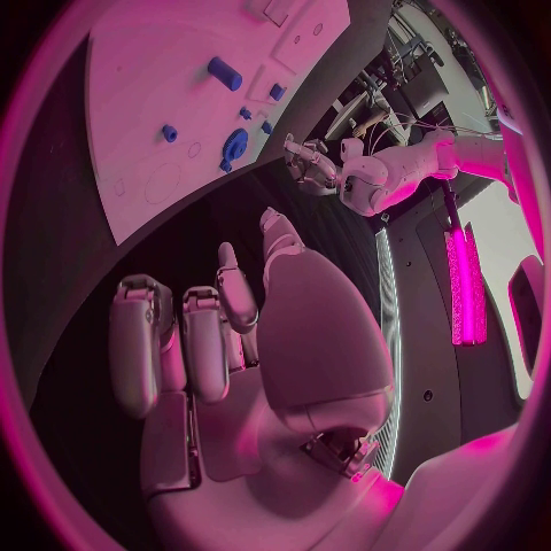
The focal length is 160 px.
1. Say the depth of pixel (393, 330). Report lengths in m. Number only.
1.234
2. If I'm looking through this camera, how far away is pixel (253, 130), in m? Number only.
0.277
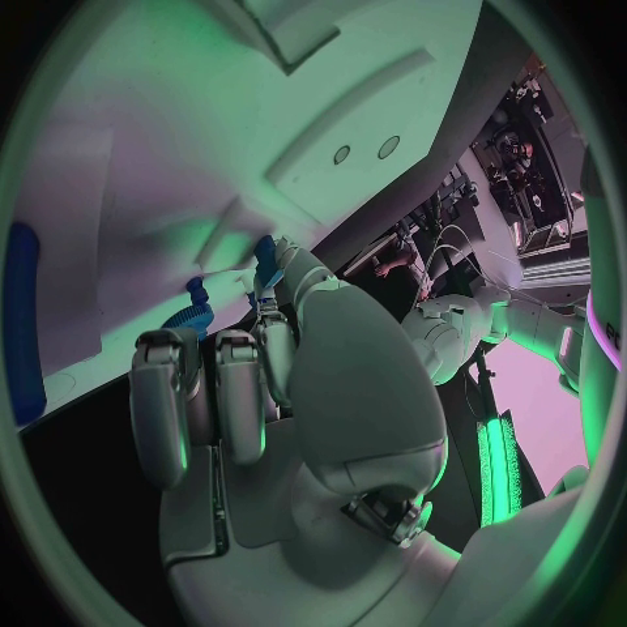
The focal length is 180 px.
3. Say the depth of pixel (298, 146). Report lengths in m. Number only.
0.075
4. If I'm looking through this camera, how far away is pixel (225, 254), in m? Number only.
0.109
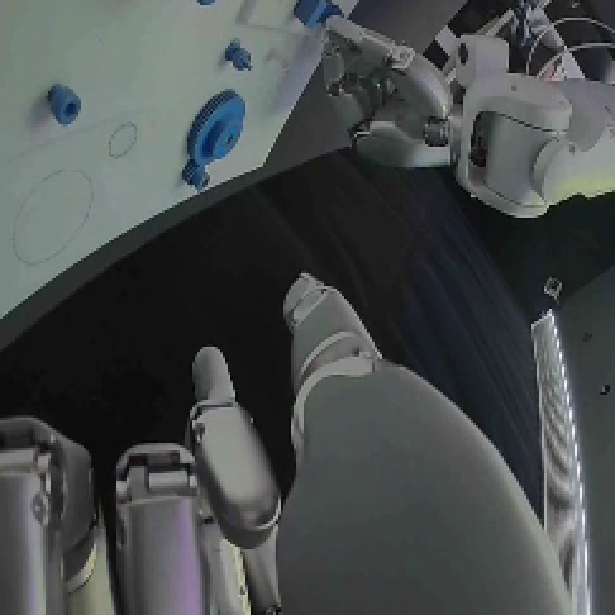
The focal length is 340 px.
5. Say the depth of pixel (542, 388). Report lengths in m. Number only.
2.002
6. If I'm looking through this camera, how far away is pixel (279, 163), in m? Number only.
0.520
